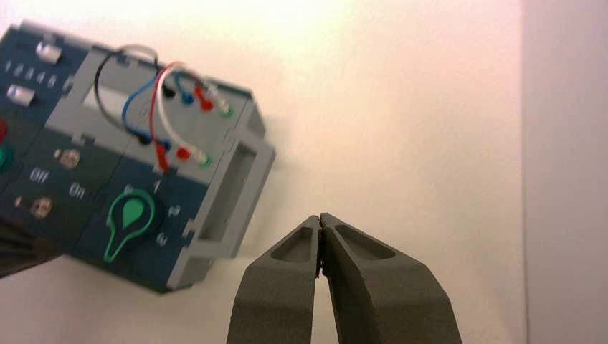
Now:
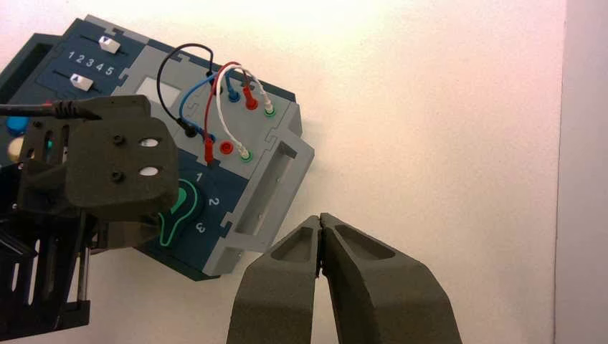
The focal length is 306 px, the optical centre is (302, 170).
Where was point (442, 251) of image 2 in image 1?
[412, 239]
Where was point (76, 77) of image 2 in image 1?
[14, 88]
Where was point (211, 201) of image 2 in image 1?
[171, 209]
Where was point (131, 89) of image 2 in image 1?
[78, 99]
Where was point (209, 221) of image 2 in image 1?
[169, 231]
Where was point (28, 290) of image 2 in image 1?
out of view
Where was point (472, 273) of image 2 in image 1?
[443, 258]
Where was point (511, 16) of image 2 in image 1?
[465, 0]
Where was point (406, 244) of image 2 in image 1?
[377, 235]
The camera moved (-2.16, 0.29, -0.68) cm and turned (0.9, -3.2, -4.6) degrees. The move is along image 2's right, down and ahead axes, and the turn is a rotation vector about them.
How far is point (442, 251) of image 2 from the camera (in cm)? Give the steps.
Same point in image 1: (412, 239)
Lens distortion: small
Corrected for the turn = (412, 239) rotated by (-0.9, 3.2, 4.6) degrees = (426, 255)
Parallax in x = 426 - 442 = -16 px
Pixels from centre = 426 - 302 = 124 px
Depth = (focal length × move right - pixels from centre × move ahead) / parallax = (306 × (-2.16) - 124 × (-0.68)) / (-16) = (-660.96 - (-84.32)) / (-16) = -576.64 / (-16) = 36.0 cm
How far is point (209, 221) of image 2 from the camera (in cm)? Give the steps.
Same point in image 1: (169, 231)
Lens distortion: small
Corrected for the turn = (169, 231) rotated by (-0.9, 3.2, 4.6) degrees = (184, 225)
Parallax in x = 184 - 209 = -25 px
Pixels from centre = 184 - 302 = -118 px
Depth = (focal length × move right - pixels from centre × move ahead) / parallax = (306 × (-2.16) - (-118) × (-0.68)) / (-25) = (-660.96 - 80.24) / (-25) = -741.2 / (-25) = 29.6 cm
